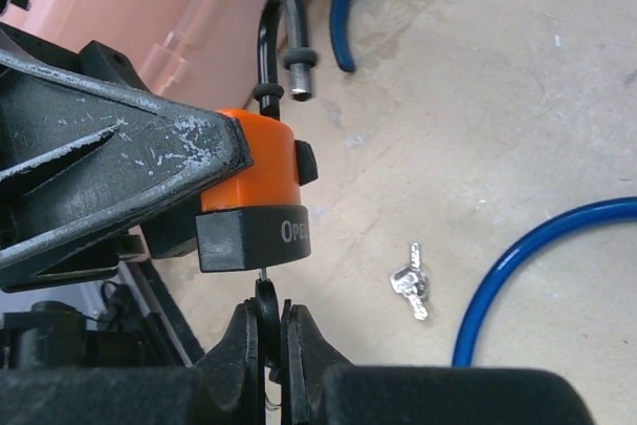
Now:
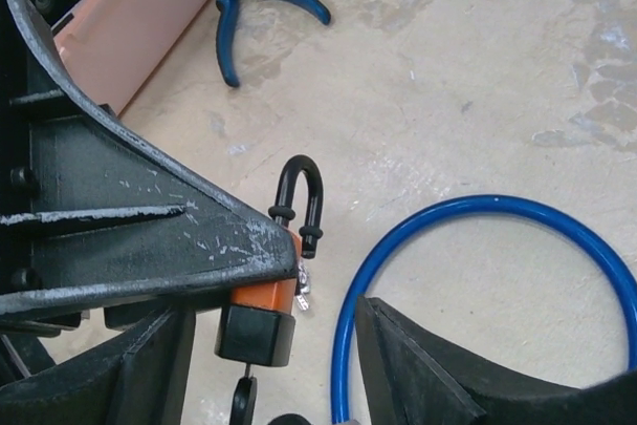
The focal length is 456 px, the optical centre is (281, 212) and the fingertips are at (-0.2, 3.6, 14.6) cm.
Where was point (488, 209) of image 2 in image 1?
out of view
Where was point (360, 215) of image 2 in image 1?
[488, 216]
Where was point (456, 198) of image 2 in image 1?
[610, 200]
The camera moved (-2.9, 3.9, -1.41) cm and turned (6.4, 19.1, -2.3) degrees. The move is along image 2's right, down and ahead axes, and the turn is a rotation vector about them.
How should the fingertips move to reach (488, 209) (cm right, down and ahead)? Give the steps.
Same point in image 1: out of view, so can't triangulate
Estimated depth ≈ 30.2 cm
Right of the camera = (x − centre x) × depth ÷ focal length = (488 − 281) × 30.2 ÷ 456 = 13.7 cm
Down from the camera = (y − centre y) × depth ÷ focal length = (209 − 212) × 30.2 ÷ 456 = -0.2 cm
From the fingertips = (right, down, depth) − fingertips = (13.7, -0.2, 30.2) − (-0.2, 3.6, 14.6) = (13.9, -3.8, 15.6) cm
Between the fingers? no
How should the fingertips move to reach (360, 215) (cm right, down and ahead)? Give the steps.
Same point in image 1: (488, 216)
Lens distortion: small
With the camera's turn undone = (488, 216) rotated by (-6.4, -19.1, 2.3) degrees = (323, 270)
Disparity in y = 270 − 215 = 55 px
Pixels from centre = 270 − 212 = 58 px
Depth = (focal length × move down − pixels from centre × move ahead) ÷ disparity = (456 × 3.9 − 58 × (-1.41)) ÷ 55 = (1778.4 − (-81.78)) ÷ 55 = 1860.18 ÷ 55 = 33.8 cm
Right of the camera = (x − centre x) × depth ÷ focal length = (360 − 281) × 33.8 ÷ 456 = 5.9 cm
Down from the camera = (y − centre y) × depth ÷ focal length = (215 − 212) × 33.8 ÷ 456 = 0.2 cm
From the fingertips = (right, down, depth) − fingertips = (5.9, 0.2, 33.8) − (-0.2, 3.6, 14.6) = (6.1, -3.4, 19.2) cm
Between the fingers? no
